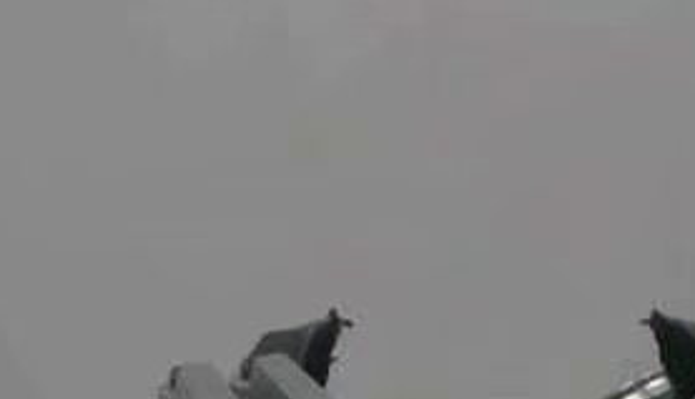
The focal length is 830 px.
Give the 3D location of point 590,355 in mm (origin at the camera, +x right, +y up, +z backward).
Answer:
(193, -123, -644)

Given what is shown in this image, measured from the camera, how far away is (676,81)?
66.5 centimetres

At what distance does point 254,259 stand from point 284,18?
19.4 centimetres

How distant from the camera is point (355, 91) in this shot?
0.669m

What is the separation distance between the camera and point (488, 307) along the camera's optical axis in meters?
0.652

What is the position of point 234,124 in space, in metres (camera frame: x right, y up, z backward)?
(-0.087, 0.060, -0.667)

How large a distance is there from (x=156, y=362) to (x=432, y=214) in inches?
9.33

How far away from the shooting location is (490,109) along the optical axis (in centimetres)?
66.6

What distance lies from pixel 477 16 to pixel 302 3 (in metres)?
0.145

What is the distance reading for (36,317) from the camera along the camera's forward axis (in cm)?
66.0

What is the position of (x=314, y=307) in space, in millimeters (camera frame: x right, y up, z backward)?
(-23, -82, -655)

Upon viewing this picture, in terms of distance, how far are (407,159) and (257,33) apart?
0.518 ft

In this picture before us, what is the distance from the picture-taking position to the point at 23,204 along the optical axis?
66.5 centimetres

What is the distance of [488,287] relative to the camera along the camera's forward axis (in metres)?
0.653

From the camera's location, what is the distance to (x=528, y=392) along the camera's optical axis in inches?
25.34

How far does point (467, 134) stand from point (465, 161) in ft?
0.074

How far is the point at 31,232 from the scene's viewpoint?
2.178ft

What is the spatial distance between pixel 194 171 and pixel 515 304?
0.273m
